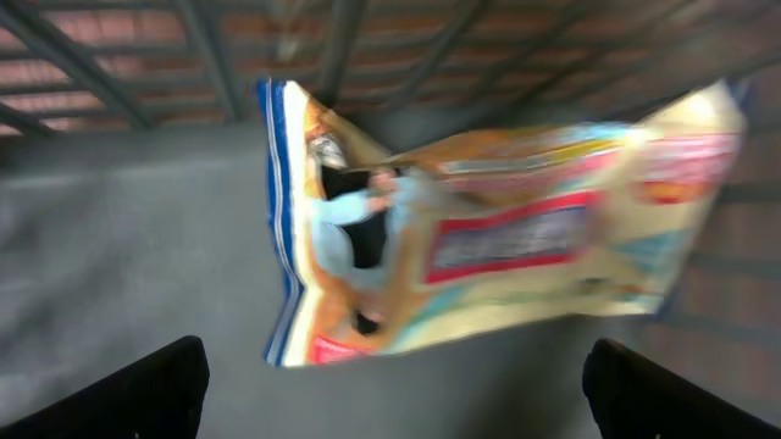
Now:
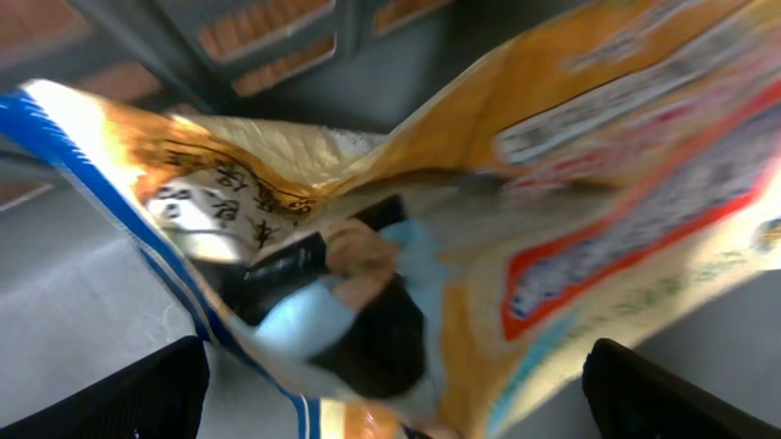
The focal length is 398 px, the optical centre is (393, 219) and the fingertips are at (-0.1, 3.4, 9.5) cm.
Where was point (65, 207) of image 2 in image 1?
[210, 134]
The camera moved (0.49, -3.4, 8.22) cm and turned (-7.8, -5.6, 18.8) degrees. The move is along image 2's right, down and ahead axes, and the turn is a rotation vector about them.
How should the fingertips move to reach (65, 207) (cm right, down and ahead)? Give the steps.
In image 1: (210, 134)
Lens distortion: small
Corrected for the turn = (210, 134) rotated by (7.8, 5.6, -18.8) degrees = (225, 139)
Shift in x = 225 - 65 = 160 px
Pixels from centre = 225 - 393 = -168 px
Depth = (focal length · move right - pixels from centre · move ahead) / shift = (398 · 0.49 - (-168) · 8.22) / 160 = (195.02 - (-1380.96)) / 160 = 1575.98 / 160 = 9.8 cm
Right of the camera ≈ -8.2 cm
Down from the camera ≈ -0.3 cm
Offset = (right, down, depth) - fingertips = (-8.2, -0.3, 9.8) - (-0.1, 3.4, 9.5) = (-8.1, -3.7, 0.3) cm
Is that point where the fingertips would close? no
